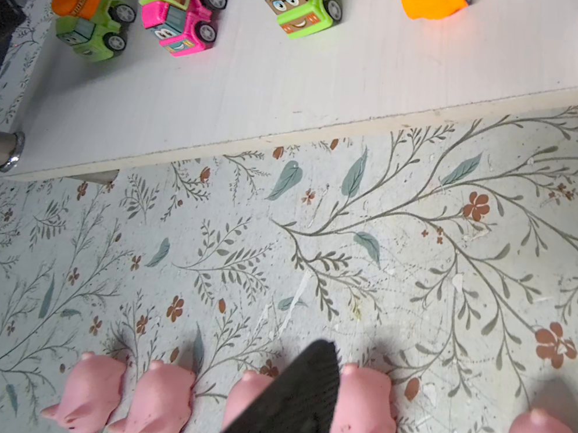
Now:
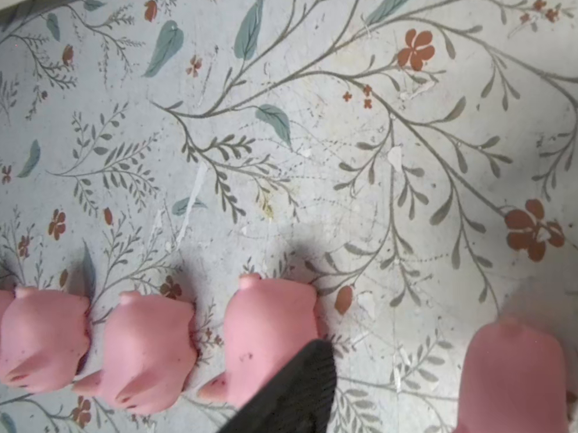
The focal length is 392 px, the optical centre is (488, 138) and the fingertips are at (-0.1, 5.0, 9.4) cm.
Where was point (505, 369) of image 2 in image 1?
out of view
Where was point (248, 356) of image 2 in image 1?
[347, 427]
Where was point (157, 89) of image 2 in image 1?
[276, 210]
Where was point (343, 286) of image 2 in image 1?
[412, 377]
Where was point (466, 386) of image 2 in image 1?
out of view
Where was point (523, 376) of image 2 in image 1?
out of view
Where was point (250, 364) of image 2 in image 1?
out of view
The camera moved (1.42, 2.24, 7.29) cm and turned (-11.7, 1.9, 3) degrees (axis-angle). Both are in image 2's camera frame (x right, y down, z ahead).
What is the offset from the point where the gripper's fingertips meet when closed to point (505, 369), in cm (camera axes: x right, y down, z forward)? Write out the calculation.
Same point in image 1: out of view, so can't triangulate
Depth ~ 10.3 cm
Right of the camera ~ 0.5 cm
Down from the camera ~ 5.7 cm
Offset = (right, down, depth) - fingertips = (0.5, 5.7, 10.3) - (-0.1, 5.0, 9.4) = (0.6, 0.7, 0.9) cm
Would closing now pinch that exact spot? yes
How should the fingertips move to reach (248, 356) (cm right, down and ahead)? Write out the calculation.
Same point in image 1: (347, 427)
Lens distortion: small
Without the rotation = (347, 427) rotated by (11.7, -1.9, -3) degrees = (361, 327)
Parallax in x = 361 - 248 = 113 px
Pixels from centre = 361 - 488 = -127 px
Depth = (focal length * move right - pixels from centre * move ahead) / parallax = (392 * 1.42 - (-127) * 7.29) / 113 = (556.64 - (-925.83)) / 113 = 1482.47 / 113 = 13.1 cm
Right of the camera ~ -8.0 cm
Down from the camera ~ 6.8 cm
Offset = (right, down, depth) - fingertips = (-8.0, 6.8, 13.1) - (-0.1, 5.0, 9.4) = (-7.9, 1.8, 3.7) cm
Would closing now pinch that exact spot? no
